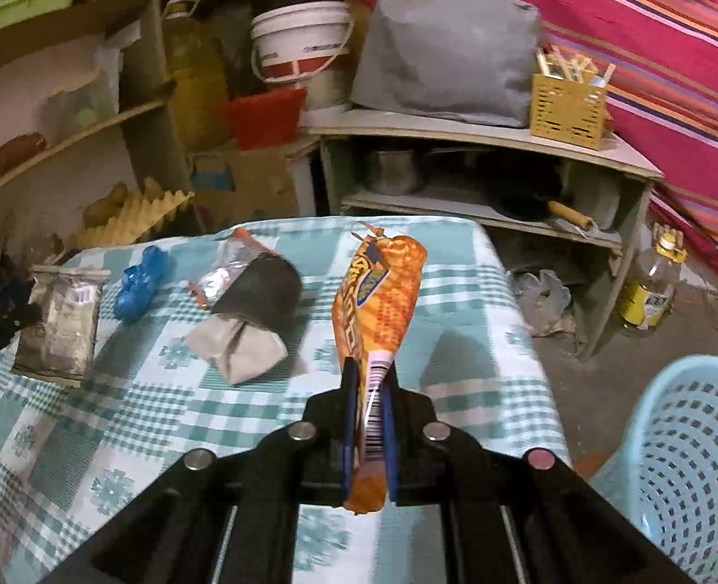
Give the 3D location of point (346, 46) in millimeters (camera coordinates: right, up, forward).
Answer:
(-40, 702, 789)

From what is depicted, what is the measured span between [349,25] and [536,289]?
2.984 feet

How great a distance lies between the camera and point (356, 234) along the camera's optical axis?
0.41m

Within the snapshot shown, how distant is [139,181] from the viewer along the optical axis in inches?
33.59

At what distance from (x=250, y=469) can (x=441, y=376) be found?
0.20 m

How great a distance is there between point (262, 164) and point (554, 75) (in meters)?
0.66

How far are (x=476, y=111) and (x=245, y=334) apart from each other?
667 mm

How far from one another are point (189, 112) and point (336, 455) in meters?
0.97

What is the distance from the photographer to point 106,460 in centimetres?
19.8

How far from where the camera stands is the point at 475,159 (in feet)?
2.94

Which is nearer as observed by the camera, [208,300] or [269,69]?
[208,300]

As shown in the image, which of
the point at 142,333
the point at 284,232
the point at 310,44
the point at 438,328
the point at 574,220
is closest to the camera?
the point at 438,328

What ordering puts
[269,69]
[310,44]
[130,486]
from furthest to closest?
[269,69], [310,44], [130,486]

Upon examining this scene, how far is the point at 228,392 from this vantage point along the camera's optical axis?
25.6 cm

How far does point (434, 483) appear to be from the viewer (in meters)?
0.07

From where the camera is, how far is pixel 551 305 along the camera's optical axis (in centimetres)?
82.0

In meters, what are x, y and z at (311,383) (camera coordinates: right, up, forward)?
(-0.037, -0.072, 0.258)

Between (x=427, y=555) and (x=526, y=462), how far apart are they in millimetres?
139

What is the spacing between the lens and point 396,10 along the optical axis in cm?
57.1

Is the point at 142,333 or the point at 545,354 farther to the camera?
the point at 545,354

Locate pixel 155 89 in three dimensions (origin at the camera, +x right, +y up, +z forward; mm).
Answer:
(-510, 492, 616)

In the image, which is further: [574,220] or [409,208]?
[409,208]

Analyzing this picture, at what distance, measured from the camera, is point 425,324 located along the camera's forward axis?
29.3 cm
